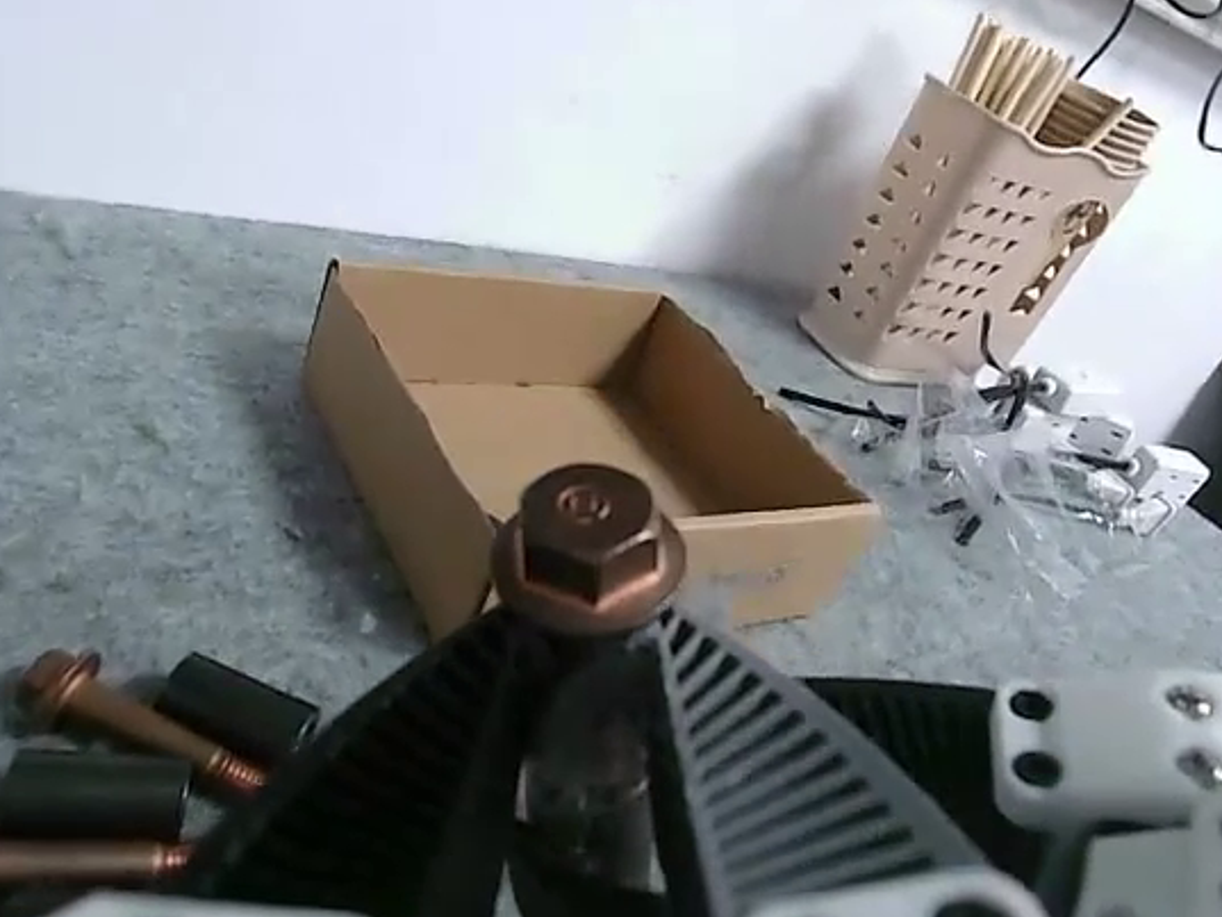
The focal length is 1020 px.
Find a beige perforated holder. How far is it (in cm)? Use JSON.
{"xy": [988, 205], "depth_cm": 54.9}
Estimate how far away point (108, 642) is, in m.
0.253
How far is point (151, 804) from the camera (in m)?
0.209
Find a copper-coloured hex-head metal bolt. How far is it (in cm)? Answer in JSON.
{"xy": [585, 551], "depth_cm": 10.3}
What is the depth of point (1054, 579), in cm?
47.5
